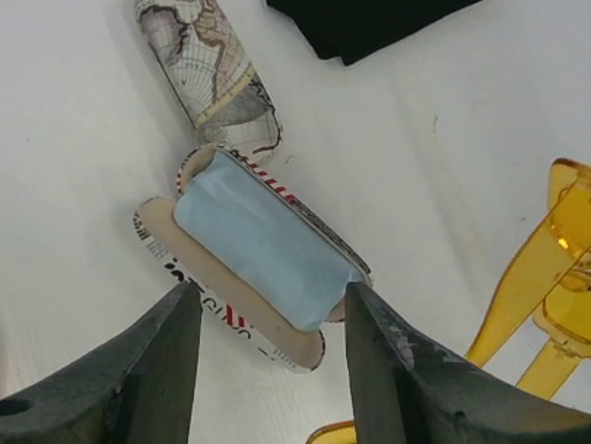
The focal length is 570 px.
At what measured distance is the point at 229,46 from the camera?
1.358ft

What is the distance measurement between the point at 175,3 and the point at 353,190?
0.193 m

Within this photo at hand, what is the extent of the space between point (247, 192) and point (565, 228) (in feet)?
0.745

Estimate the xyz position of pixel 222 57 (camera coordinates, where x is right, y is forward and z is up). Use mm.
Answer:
(-53, 408, 118)

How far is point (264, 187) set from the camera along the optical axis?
384mm

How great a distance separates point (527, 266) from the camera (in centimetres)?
19.5

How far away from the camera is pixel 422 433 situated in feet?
0.238

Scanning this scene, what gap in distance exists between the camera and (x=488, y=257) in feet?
1.553

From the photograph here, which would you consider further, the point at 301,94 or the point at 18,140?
the point at 301,94

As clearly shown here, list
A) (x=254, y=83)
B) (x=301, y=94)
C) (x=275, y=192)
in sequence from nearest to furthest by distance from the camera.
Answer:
(x=275, y=192) → (x=254, y=83) → (x=301, y=94)

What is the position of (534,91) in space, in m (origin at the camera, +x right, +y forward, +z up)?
(0.219, 0.524, 0.119)

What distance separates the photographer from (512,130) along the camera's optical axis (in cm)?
50.8

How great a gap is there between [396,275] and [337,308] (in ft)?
0.218

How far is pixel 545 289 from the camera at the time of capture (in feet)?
0.627

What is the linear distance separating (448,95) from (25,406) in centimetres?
47.6

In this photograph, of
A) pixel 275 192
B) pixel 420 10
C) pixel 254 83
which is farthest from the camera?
pixel 420 10

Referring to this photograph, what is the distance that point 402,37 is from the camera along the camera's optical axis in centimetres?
48.3

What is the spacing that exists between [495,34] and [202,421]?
1.377 feet

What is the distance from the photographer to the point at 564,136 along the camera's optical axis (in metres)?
0.522

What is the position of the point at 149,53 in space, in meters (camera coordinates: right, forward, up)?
(-0.112, 0.432, 0.129)

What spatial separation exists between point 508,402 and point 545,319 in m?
0.250

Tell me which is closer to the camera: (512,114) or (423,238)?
(423,238)

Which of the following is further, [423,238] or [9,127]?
[423,238]
